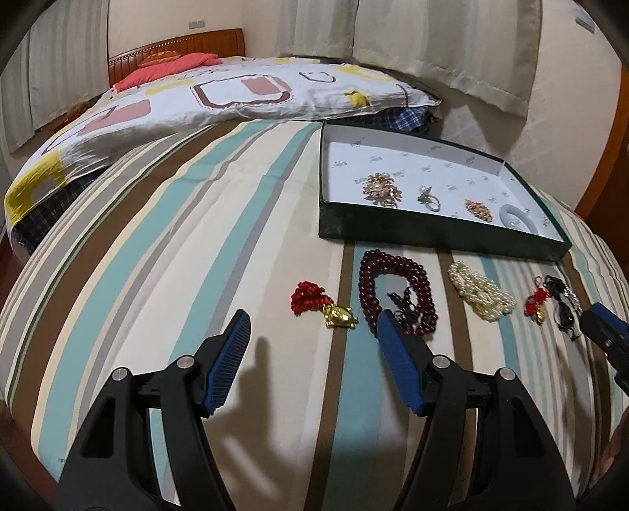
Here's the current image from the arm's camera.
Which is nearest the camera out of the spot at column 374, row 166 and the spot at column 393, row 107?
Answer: Looking at the spot at column 374, row 166 and the spot at column 393, row 107, the camera sits closer to the spot at column 374, row 166.
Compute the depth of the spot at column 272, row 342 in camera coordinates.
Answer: The photo places the spot at column 272, row 342 at a depth of 13.2 centimeters.
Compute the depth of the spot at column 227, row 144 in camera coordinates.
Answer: The scene depth at the spot at column 227, row 144 is 31.1 centimeters.
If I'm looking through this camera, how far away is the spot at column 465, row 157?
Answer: The spot at column 465, row 157 sits 31.9 centimeters from the camera.
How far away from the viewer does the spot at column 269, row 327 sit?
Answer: Relative to the camera, the spot at column 269, row 327 sits at a depth of 13.8 centimeters.
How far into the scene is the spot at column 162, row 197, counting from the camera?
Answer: The camera is separated from the spot at column 162, row 197 by 21.9 centimeters.
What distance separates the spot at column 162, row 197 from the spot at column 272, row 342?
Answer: The actual distance between the spot at column 162, row 197 and the spot at column 272, row 342 is close to 19.9 centimeters.
